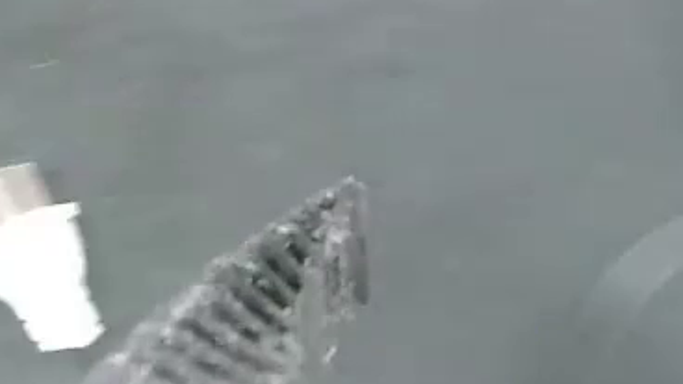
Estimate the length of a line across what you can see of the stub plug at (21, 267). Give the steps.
Actual size ≈ 5.5 cm
Edges: (0, 167), (39, 350)
Size in the image = √((39 - 0)² + (350 - 167)²) = 187 px
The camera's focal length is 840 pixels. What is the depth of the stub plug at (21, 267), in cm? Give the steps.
Depth = focal length × actual size / size in the image = 840 × 5.5 / 187 = 24.7 cm
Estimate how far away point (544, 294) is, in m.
0.28
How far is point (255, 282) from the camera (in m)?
0.10
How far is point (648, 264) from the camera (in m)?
0.29
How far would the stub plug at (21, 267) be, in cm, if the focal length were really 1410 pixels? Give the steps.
Depth = focal length × actual size / size in the image = 1410 × 5.5 / 187 = 41.5 cm
